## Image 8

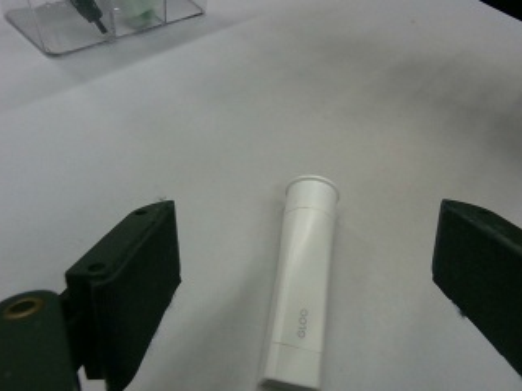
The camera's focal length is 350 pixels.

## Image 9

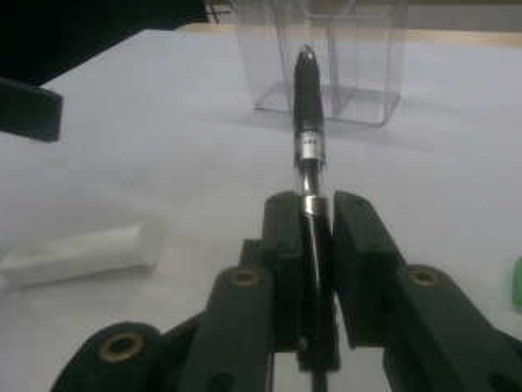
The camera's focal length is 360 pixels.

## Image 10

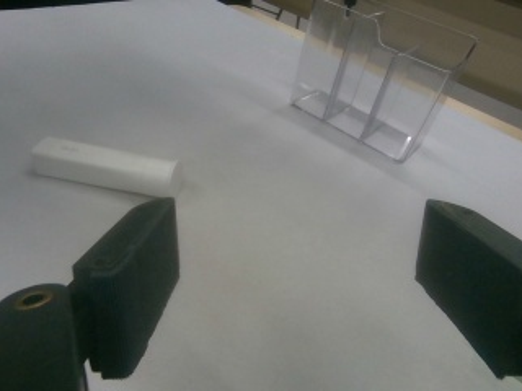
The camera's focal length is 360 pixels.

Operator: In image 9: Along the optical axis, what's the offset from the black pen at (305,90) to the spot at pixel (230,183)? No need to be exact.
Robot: Relative to the camera, the spot at pixel (230,183) is deeper than the black pen at (305,90) by 0.13 m.
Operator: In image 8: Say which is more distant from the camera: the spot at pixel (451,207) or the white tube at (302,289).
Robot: Out of the spot at pixel (451,207) and the white tube at (302,289), the one further from the camera is the white tube at (302,289).
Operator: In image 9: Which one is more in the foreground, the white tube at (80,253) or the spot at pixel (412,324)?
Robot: For the white tube at (80,253) versus the spot at pixel (412,324), closer to the camera is the spot at pixel (412,324).
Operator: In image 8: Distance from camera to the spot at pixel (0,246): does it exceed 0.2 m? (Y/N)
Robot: N
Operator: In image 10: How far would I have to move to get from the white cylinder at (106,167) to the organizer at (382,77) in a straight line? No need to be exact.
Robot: A straight line from the white cylinder at (106,167) to the organizer at (382,77) would be 0.22 m long.
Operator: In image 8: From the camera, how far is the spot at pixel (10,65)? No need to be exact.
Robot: The scene depth at the spot at pixel (10,65) is 0.21 m.
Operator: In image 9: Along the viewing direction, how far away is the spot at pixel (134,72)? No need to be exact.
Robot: The spot at pixel (134,72) is at a depth of 0.46 m.
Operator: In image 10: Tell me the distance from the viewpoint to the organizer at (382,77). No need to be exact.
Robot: Looking through the camera, the organizer at (382,77) is about 0.29 m away.
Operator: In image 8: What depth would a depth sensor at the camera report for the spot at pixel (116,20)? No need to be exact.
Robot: From where the picture was taken, the spot at pixel (116,20) is about 0.23 m away.
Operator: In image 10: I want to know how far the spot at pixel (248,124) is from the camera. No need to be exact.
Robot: From where the picture was taken, the spot at pixel (248,124) is about 0.32 m away.
